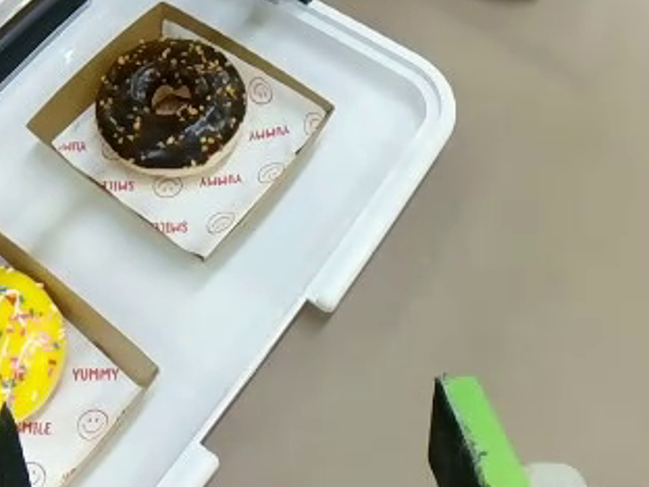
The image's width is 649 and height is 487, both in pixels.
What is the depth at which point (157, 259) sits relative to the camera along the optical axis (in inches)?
17.02

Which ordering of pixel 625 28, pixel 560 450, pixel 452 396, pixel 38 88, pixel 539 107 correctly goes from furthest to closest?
pixel 625 28 → pixel 539 107 → pixel 38 88 → pixel 560 450 → pixel 452 396

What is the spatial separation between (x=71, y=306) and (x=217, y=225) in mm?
99

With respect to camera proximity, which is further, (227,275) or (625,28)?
(625,28)

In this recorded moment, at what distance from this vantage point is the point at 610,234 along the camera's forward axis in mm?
481

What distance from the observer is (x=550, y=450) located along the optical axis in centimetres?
42.1

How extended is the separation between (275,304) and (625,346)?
0.731 feet

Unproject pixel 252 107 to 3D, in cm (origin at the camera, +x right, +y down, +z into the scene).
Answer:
(-4.5, -8.7, 47.6)

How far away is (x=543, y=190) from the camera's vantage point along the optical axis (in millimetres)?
487

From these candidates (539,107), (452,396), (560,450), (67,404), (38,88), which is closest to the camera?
(452,396)

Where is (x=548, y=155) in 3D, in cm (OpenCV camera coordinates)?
(15.4, -5.8, 49.8)

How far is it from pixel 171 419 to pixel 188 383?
0.073 feet

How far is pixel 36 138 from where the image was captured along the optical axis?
0.452 metres

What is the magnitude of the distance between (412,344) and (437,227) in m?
0.077

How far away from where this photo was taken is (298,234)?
0.450 meters

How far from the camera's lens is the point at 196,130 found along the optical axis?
1.410 feet

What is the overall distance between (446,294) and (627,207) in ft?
0.492

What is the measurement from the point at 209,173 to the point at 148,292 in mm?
84

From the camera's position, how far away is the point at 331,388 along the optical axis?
42.1 centimetres

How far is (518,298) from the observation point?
1.494ft

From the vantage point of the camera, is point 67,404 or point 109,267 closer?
point 67,404

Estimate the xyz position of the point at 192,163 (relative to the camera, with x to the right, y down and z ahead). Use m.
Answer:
(-0.077, -0.047, 0.434)
